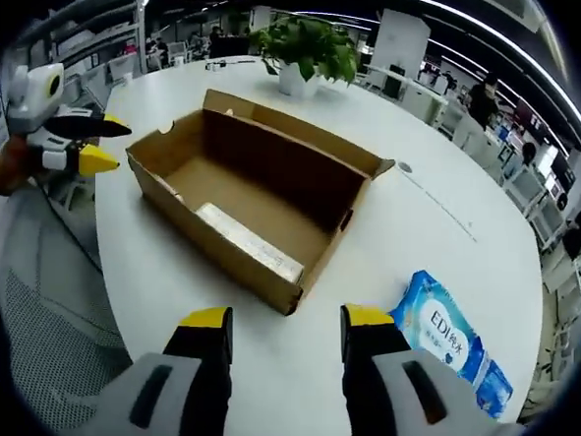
Which is farther out, the point at 178,222 or the table at pixel 441,231? Return JSON. -> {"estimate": "table at pixel 441,231"}
Which is farther out, the point at 368,97 or the point at 408,80? Return JSON. -> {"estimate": "point at 408,80"}
Which is farther out, the point at 372,88 or the point at 191,104? Return JSON. -> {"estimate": "point at 372,88"}
Which is farther out, the point at 438,88 or the point at 141,185? Return JSON. -> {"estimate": "point at 438,88"}
Estimate the real-world distance between the point at 368,97 and the table at pixel 441,231. Use cm. Return JSON. -> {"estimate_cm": 73.8}
